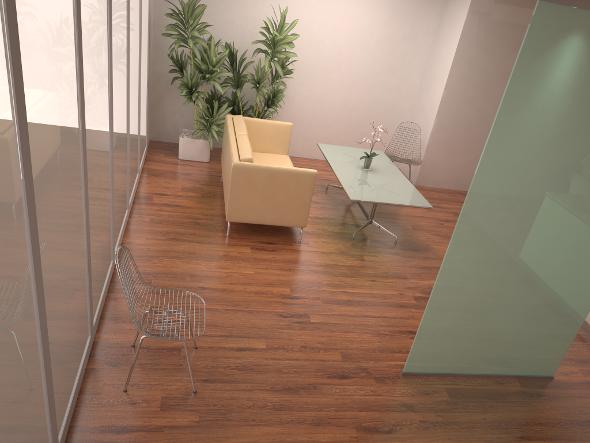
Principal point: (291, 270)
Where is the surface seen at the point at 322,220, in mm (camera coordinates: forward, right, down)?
(6068, 371, -600)

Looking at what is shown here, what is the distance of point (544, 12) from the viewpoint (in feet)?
8.61

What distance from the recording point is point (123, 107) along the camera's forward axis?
4.41 meters

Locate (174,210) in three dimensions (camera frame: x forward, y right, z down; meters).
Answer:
(5.64, -1.29, -0.67)

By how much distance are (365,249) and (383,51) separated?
3.45 metres

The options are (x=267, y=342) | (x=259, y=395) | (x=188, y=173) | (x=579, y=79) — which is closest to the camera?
(x=579, y=79)

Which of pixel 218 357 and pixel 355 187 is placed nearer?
pixel 218 357

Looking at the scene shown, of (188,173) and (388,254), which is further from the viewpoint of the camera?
(188,173)

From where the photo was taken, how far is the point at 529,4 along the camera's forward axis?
6606 mm

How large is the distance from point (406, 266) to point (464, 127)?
3.09 meters

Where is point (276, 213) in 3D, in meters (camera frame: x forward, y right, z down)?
(5.28, -0.16, -0.60)

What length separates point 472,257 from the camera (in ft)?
11.1

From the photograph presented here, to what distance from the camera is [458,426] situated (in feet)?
11.5

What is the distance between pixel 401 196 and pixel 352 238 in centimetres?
70

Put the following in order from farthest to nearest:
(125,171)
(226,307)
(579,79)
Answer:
(125,171)
(226,307)
(579,79)

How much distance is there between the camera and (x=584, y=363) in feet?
14.5

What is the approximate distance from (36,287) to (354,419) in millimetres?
2170

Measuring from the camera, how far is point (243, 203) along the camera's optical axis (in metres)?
5.17

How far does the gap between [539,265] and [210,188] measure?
4041mm

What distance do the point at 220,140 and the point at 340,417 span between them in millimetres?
5382

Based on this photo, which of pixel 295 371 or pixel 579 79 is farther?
pixel 295 371

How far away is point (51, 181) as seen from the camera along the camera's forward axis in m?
2.25

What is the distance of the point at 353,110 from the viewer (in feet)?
25.3
